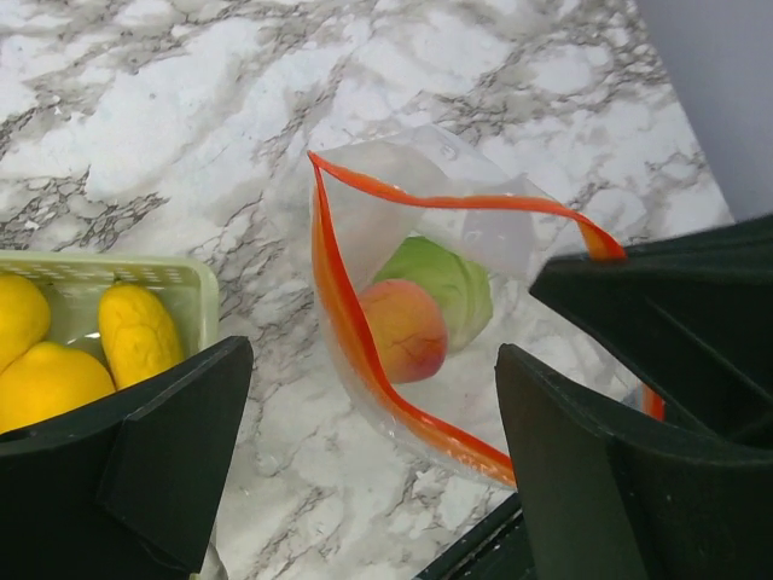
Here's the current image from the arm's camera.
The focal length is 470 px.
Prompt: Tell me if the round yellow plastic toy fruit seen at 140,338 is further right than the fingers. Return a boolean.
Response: false

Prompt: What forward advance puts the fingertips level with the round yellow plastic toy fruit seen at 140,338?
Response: approx. 3.7 inches

